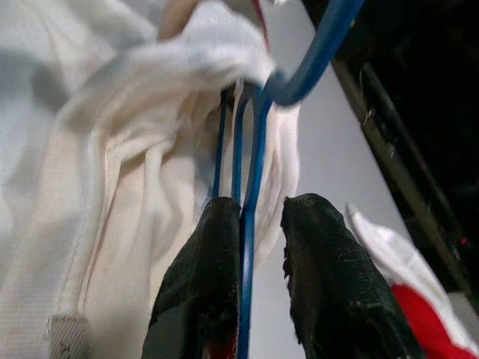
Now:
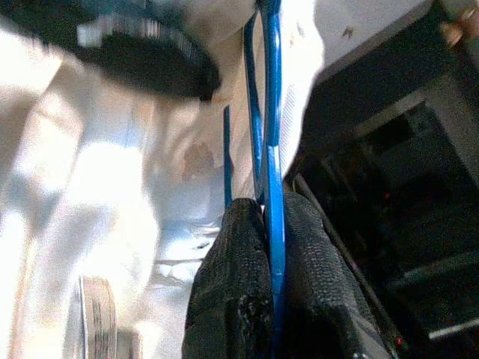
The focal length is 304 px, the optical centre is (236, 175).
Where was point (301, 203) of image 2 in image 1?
on the gripper
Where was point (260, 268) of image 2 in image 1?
on the gripper
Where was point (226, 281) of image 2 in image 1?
on the gripper
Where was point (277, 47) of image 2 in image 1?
moved
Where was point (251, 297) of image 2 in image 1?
on the gripper
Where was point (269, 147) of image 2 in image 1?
moved
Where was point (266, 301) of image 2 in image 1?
on the gripper
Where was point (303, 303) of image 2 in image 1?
on the gripper
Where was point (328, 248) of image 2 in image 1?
on the gripper
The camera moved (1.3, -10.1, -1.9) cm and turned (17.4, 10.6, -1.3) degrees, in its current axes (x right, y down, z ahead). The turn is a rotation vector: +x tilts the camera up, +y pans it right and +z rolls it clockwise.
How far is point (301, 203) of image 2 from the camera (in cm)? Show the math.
In image 1: it moves with the camera, so can't triangulate
Depth ≈ 8.1 cm
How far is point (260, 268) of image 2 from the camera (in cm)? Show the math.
In image 1: it moves with the camera, so can't triangulate
Depth ≈ 6.3 cm
